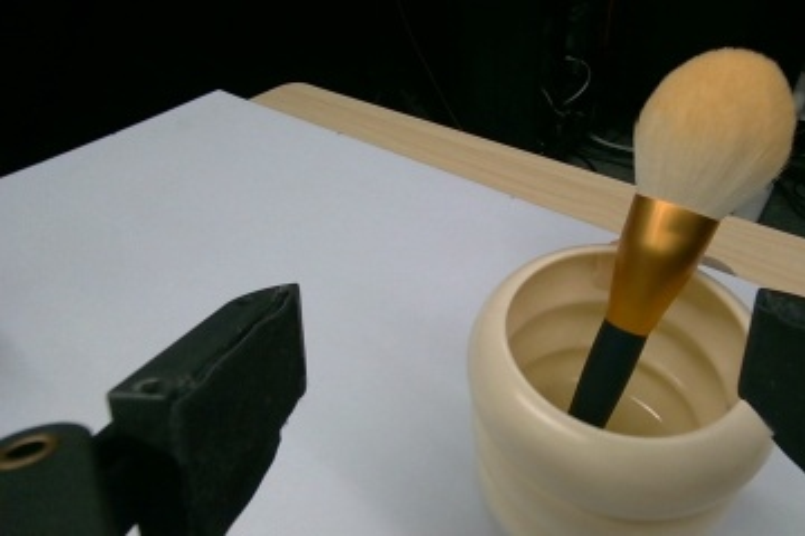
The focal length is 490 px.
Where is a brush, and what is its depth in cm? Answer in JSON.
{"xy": [716, 123], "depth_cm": 14.6}
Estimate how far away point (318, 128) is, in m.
0.480
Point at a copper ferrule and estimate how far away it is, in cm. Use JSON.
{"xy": [667, 233], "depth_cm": 15.8}
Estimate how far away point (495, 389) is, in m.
0.152
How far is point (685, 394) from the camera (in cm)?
21.0
